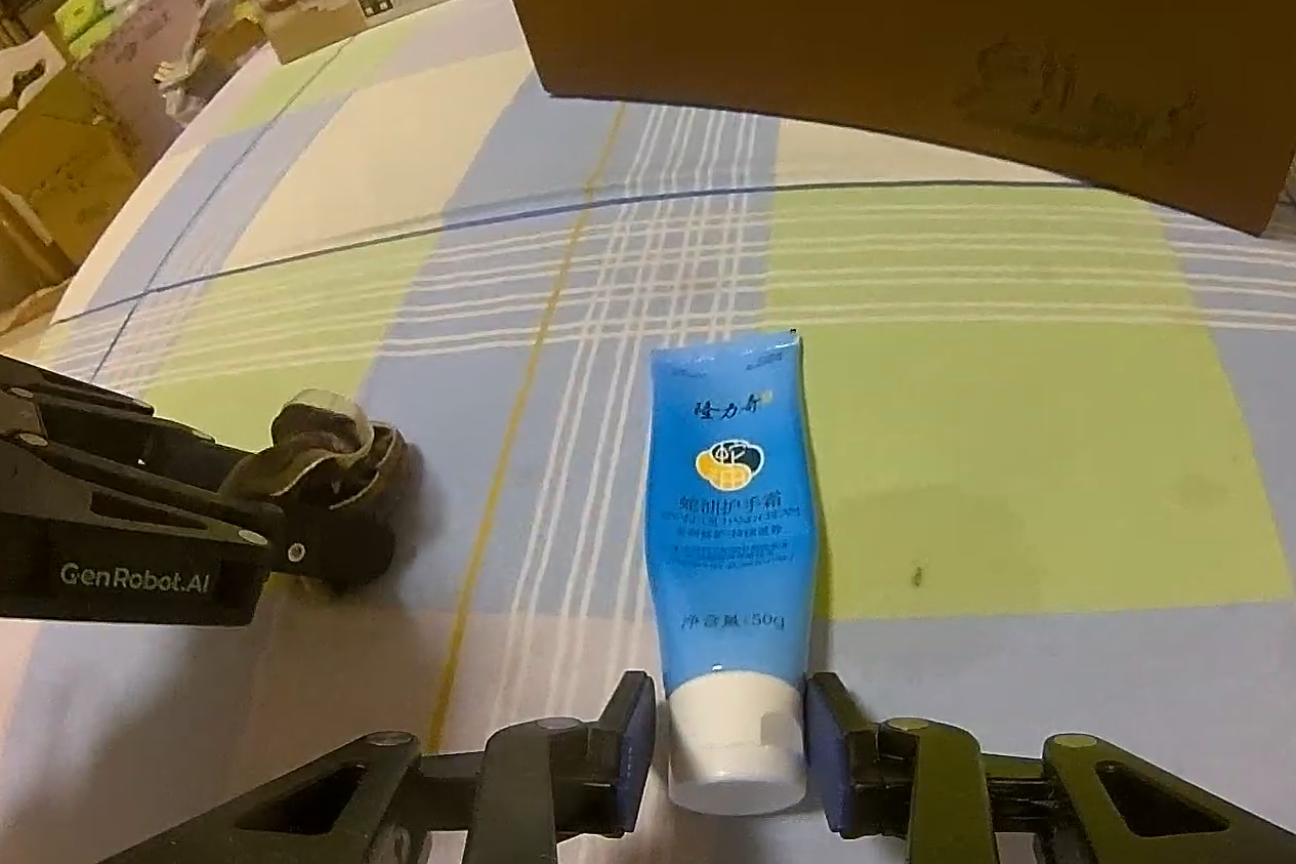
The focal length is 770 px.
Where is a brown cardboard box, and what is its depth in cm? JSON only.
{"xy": [1097, 0], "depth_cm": 19.2}
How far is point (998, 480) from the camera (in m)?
0.198
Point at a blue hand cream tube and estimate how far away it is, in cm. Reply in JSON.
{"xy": [727, 486], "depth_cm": 17.2}
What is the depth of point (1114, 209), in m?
0.248
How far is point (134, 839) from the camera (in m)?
0.174
